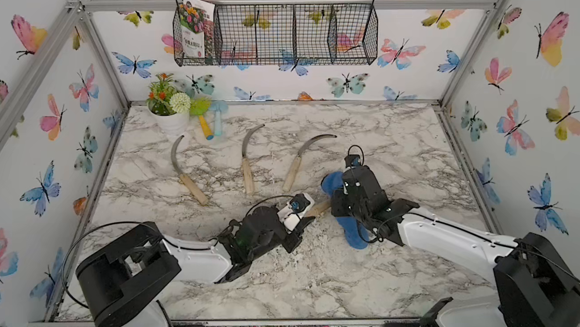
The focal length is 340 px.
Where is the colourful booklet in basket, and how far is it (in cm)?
(196, 16), 89.1 cm
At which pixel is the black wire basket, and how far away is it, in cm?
(342, 25), 98.6 cm
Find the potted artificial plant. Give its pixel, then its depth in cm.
(168, 106), 102.3 cm
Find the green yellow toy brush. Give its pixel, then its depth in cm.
(199, 108), 119.7 cm
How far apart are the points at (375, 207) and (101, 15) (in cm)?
93.2
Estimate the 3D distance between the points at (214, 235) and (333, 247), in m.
0.322
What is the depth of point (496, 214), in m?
1.002
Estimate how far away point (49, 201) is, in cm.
86.9
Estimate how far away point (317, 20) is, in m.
0.980
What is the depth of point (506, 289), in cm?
44.0
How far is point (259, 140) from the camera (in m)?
1.122
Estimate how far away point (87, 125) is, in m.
1.057
